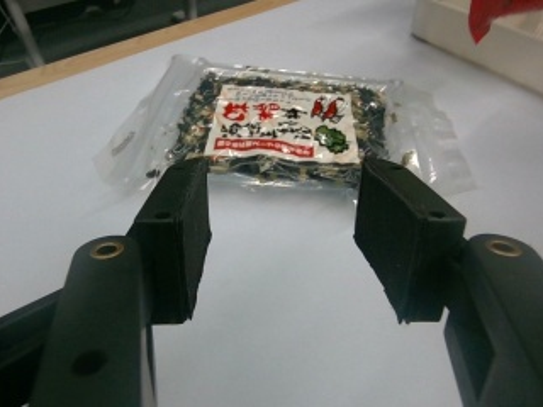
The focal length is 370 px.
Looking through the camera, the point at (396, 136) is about 312 millimetres away.
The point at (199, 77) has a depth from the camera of 356 millimetres.
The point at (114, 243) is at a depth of 77 millimetres.
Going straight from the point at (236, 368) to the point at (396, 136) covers 223 millimetres.
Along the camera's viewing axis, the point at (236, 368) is 196 millimetres out.
